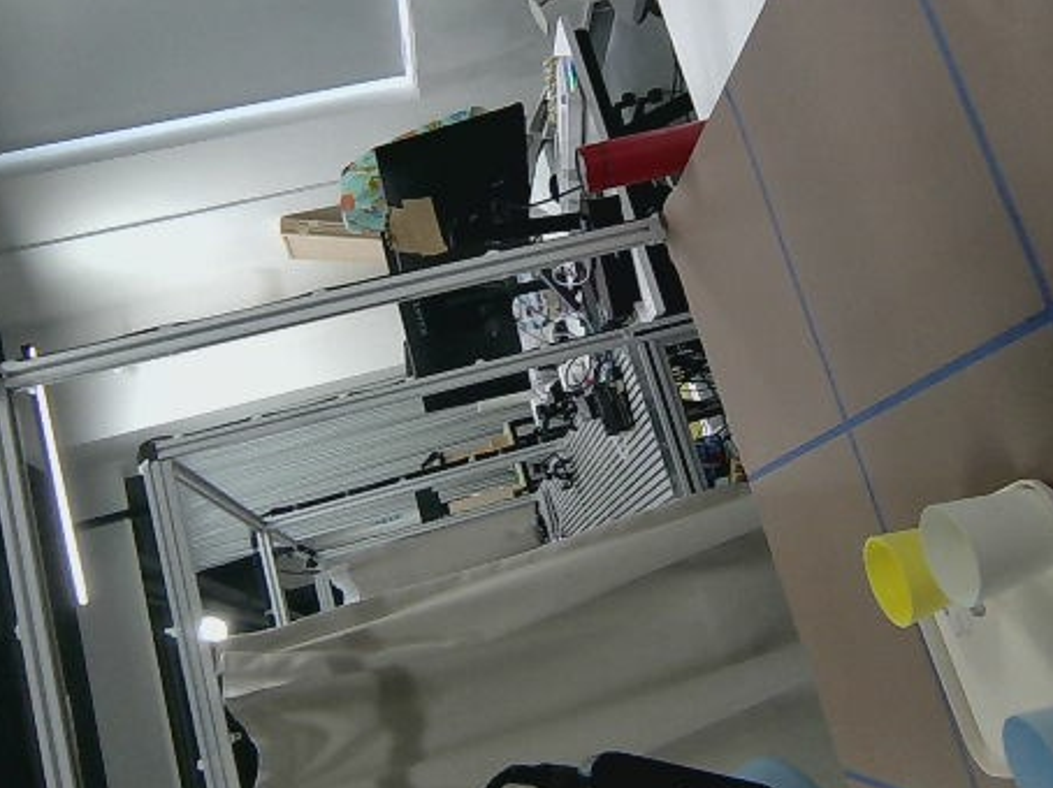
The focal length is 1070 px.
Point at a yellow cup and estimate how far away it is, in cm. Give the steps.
Position in the image: (901, 578)
Opposite edges: (884, 536), (920, 620)
Size in the image = √((920 - 884)² + (620 - 536)²) = 91 px
Real size ≈ 7.0 cm
Depth = focal length × real size / size in the image = 1070 × 7.0 / 91 = 82.3 cm
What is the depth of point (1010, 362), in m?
0.787
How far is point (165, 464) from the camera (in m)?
1.970
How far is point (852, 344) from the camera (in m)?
1.041
